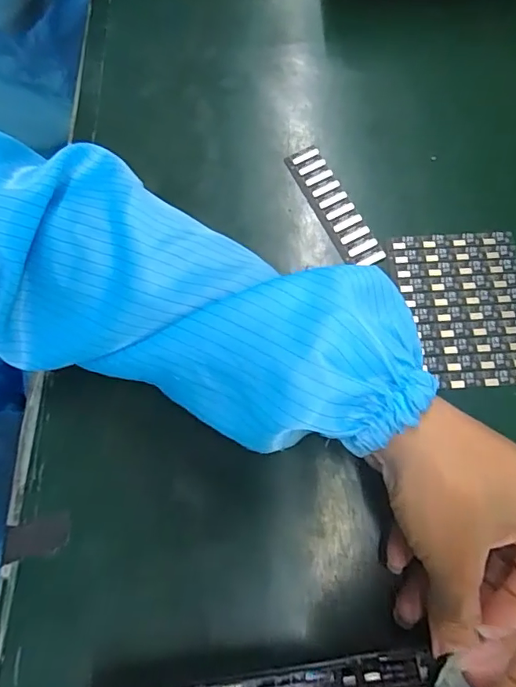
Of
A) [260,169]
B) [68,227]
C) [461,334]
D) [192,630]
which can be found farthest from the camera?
[260,169]

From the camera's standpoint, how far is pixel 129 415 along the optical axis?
294mm

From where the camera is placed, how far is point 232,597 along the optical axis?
26.4 centimetres

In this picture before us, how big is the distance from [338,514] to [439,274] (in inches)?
6.03

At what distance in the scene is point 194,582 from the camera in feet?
0.879

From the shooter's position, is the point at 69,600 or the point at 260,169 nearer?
the point at 69,600

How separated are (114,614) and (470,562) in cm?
17.0

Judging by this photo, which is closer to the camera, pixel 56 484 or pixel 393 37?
pixel 56 484

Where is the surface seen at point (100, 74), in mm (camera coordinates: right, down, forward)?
(-120, -211, 362)

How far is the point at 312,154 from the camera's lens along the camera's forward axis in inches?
12.85

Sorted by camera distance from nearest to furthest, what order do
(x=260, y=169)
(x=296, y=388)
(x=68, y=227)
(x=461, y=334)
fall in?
(x=296, y=388)
(x=68, y=227)
(x=461, y=334)
(x=260, y=169)

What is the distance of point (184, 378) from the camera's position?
0.222m

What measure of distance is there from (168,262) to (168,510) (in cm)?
13.2

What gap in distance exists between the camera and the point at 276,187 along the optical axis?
12.81 inches

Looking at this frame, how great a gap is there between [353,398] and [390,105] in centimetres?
24.3

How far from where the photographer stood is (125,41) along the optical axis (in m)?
0.365

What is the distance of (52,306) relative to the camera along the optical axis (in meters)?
0.252

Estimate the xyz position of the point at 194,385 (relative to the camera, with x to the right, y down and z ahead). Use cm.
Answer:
(-2.6, 1.5, 22.1)

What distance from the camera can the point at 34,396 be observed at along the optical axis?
0.296 m

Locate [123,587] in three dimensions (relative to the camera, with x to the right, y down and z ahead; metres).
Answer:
(-0.063, 0.114, 0.269)

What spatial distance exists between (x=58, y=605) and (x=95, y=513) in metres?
0.041

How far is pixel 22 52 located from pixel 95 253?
469 millimetres

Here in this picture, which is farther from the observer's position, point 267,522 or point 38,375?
point 38,375
